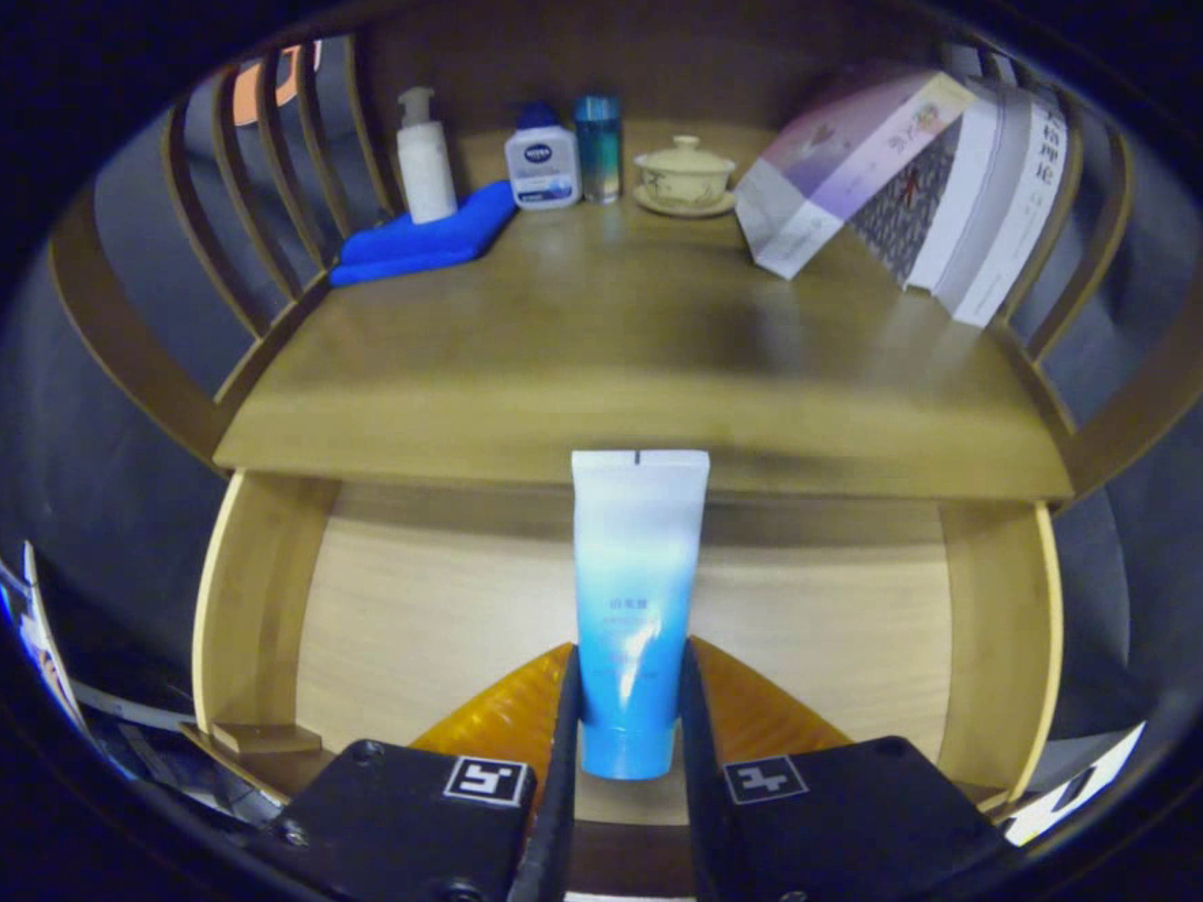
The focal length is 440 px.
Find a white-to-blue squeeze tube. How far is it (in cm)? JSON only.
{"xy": [634, 604], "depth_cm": 11.6}
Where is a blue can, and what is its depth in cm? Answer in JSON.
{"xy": [600, 147], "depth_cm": 27.0}
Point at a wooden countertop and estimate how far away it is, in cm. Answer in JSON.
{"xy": [639, 359], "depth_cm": 20.8}
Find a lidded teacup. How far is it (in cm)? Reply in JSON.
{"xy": [687, 175], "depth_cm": 25.5}
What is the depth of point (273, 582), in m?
0.210
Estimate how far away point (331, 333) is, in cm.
23.5
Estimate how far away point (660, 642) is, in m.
0.117
